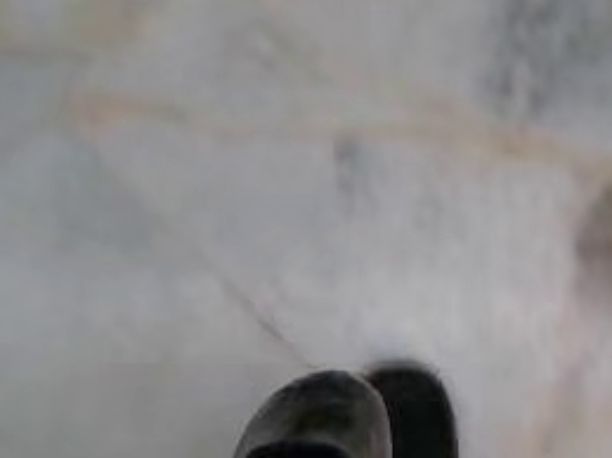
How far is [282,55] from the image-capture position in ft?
2.21

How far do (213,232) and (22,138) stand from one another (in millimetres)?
153

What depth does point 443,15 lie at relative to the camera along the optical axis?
0.66m

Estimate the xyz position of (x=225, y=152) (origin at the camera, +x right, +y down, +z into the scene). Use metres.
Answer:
(-0.054, -0.052, 0.675)

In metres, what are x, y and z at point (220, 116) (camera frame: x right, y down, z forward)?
(-0.058, -0.076, 0.678)

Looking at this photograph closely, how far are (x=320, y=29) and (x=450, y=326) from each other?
223mm

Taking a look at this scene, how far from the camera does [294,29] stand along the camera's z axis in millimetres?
675

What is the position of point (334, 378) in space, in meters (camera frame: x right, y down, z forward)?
(0.003, 0.015, 0.096)

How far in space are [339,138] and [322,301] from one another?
0.11 m

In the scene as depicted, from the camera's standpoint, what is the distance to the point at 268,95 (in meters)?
0.67

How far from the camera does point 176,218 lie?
0.68 metres

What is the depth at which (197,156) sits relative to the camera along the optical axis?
678mm

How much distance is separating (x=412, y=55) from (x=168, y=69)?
0.17 metres

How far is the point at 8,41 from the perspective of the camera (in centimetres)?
71.1

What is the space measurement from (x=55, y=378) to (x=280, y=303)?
0.547 ft

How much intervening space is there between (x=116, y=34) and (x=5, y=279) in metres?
0.19

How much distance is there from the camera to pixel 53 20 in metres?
0.71

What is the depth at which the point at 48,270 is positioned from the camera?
687mm
